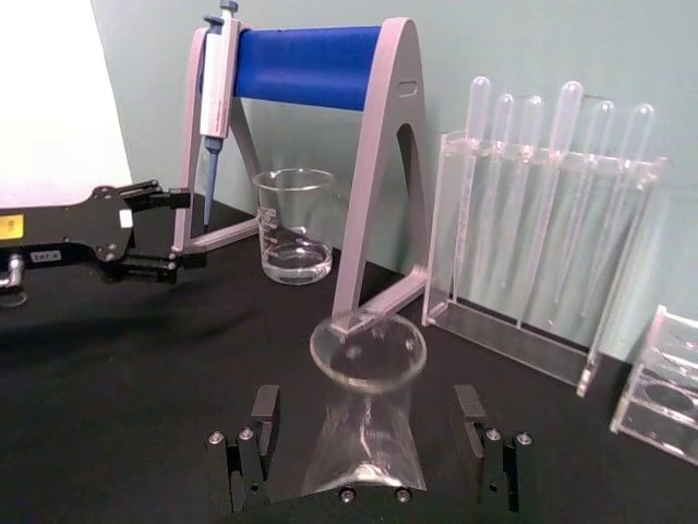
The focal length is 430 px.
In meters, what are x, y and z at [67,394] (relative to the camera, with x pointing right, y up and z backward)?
(-0.225, -0.106, -0.342)

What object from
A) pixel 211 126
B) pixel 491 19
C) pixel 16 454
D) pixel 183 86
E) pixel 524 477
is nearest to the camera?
pixel 524 477

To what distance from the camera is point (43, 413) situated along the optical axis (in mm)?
324

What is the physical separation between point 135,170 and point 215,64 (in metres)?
0.622

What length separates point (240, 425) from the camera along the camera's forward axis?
31.5 cm

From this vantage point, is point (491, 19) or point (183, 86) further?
point (183, 86)

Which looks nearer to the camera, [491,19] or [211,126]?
[491,19]

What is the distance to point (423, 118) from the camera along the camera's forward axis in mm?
381

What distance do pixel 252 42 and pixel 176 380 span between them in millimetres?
336

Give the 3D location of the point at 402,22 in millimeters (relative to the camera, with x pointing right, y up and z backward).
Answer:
(43, 183, -325)

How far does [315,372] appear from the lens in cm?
36.9

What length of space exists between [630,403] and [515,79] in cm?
27.7

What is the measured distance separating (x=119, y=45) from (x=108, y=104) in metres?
0.137

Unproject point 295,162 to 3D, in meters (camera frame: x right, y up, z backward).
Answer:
(-0.071, 0.140, -0.598)

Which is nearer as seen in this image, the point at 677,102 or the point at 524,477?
the point at 524,477

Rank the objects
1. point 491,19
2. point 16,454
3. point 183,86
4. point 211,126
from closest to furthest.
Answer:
point 16,454, point 491,19, point 211,126, point 183,86

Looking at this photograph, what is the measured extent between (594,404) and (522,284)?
127mm

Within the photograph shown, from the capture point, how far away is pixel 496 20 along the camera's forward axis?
1.180 ft

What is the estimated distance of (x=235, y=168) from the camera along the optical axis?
27.49 inches

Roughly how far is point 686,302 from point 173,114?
0.785 metres

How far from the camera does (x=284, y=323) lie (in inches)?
16.88

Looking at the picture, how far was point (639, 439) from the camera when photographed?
0.303 m

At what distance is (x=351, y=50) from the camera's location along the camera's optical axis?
359 mm
